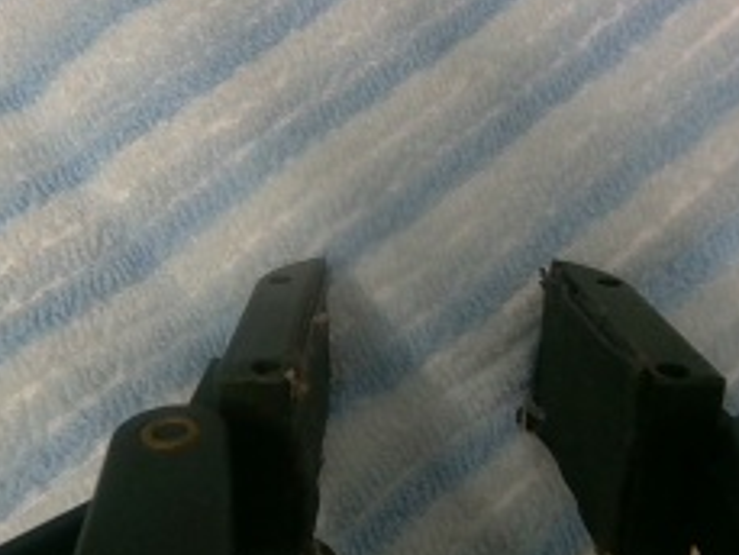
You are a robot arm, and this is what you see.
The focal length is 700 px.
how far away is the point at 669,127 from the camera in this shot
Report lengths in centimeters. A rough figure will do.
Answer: approx. 12 cm
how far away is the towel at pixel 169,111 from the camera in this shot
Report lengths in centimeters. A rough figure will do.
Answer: approx. 12 cm
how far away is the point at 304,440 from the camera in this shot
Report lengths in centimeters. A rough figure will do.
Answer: approx. 8 cm
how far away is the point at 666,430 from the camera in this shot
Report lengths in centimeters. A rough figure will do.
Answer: approx. 7 cm
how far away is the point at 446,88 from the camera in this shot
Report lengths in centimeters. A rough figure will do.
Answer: approx. 12 cm
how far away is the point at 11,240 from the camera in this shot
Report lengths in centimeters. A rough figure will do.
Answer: approx. 12 cm
